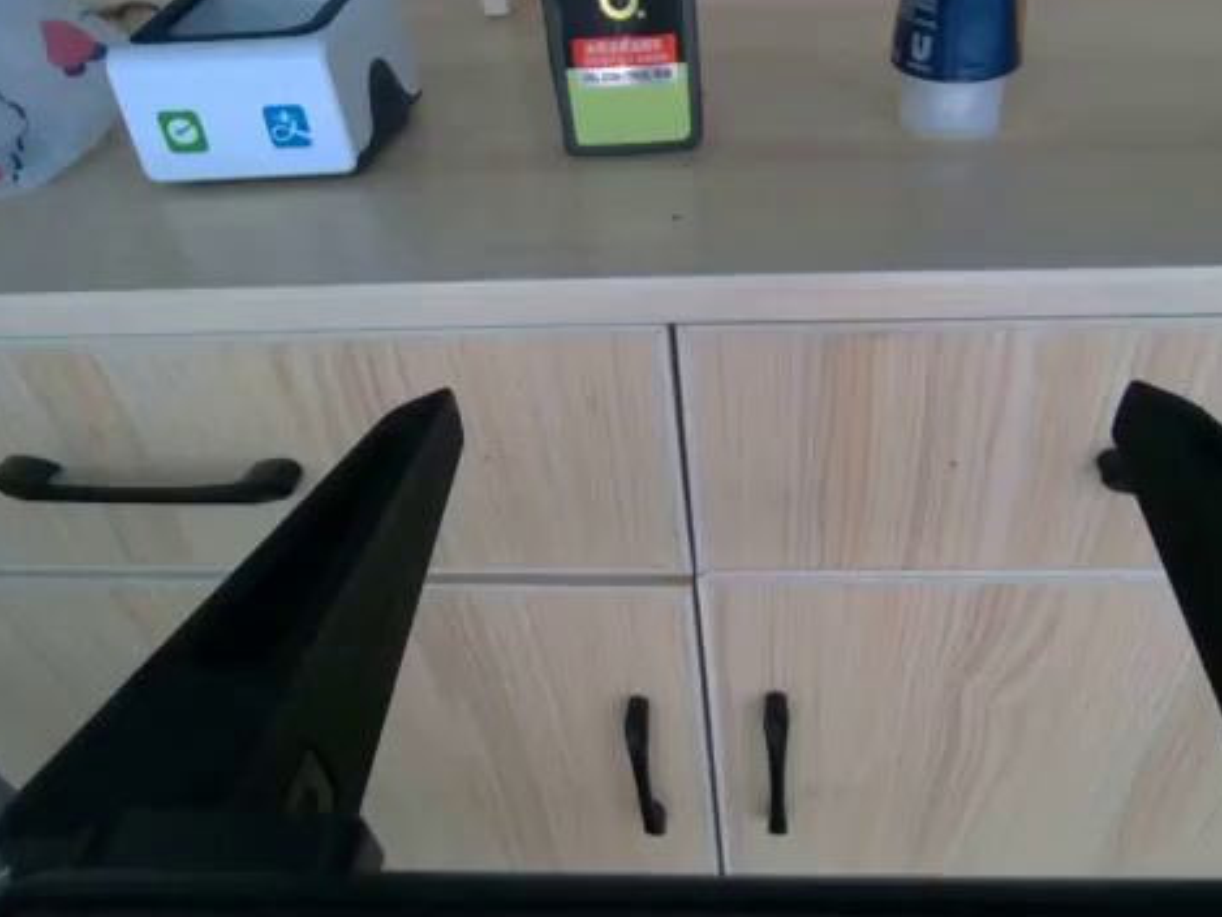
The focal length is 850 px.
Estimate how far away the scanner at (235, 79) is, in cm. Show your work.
Actual size ≈ 13.1 cm
Endpoints: (111, 86), (416, 70)
Size in the image = √((416 - 111)² + (86 - 70)²) = 305 px
Distance = focal length · actual size / size in the image = 850 · 13.1 / 305 = 36.5 cm
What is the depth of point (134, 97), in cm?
34.7
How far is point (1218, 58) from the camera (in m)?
0.475
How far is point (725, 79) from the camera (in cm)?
46.3
